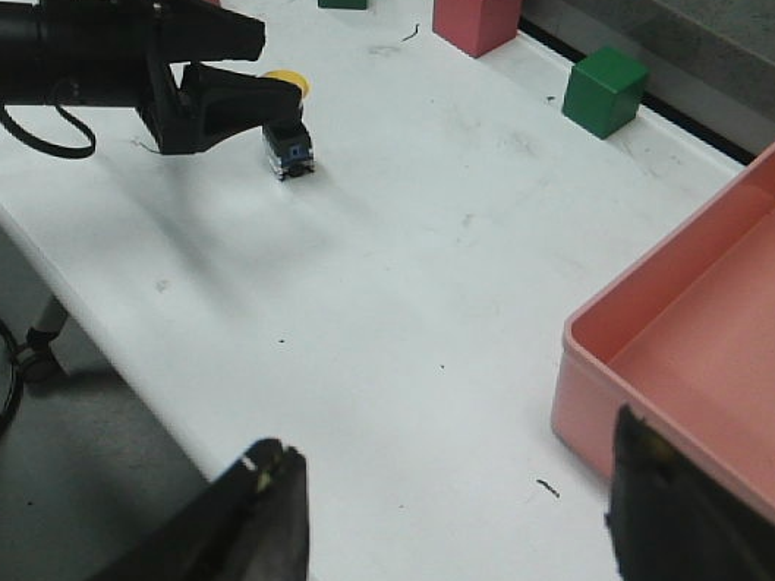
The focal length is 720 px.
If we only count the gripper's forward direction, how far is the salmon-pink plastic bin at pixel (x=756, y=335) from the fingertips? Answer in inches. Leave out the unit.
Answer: 14.2
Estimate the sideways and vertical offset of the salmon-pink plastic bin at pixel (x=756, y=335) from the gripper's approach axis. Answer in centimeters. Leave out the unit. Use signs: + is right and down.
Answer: [21.2, 13.5]
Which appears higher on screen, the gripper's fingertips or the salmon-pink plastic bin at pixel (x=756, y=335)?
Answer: the salmon-pink plastic bin at pixel (x=756, y=335)
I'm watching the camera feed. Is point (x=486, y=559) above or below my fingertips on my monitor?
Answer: below
